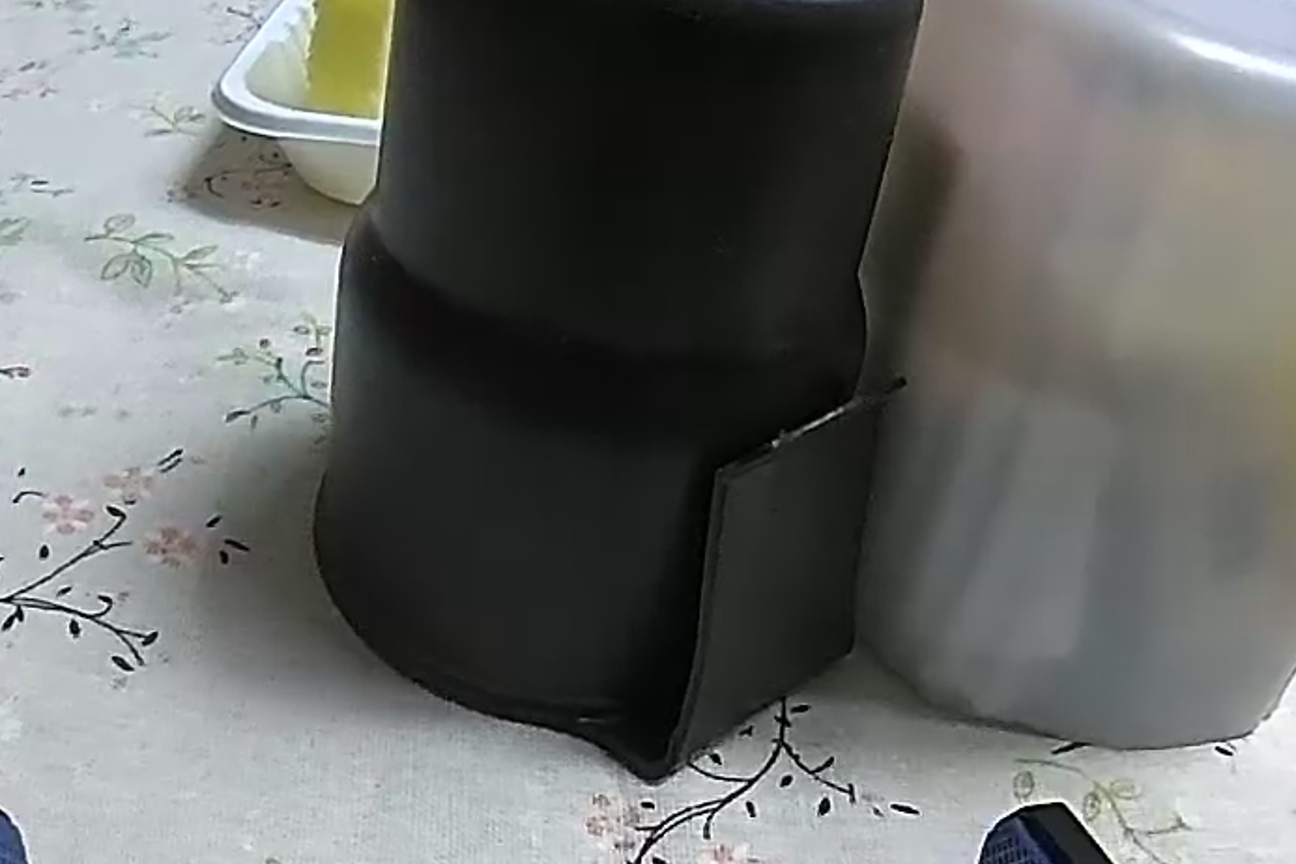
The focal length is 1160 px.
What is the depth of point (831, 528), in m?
0.162
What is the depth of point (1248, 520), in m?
0.148
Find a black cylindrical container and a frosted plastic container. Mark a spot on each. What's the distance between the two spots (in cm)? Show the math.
Black cylindrical container: pixel (646, 70), depth ≈ 11.8 cm
Frosted plastic container: pixel (1195, 238), depth ≈ 12.4 cm
Gap across the image ≈ 7.3 cm
Depth gap = 12.4 − 11.8 = 0.6 cm
Total distance = √(gap across the image² + depth gap²) = √(7.3² + 0.6²) = 7.3 cm
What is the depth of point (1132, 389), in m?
0.138
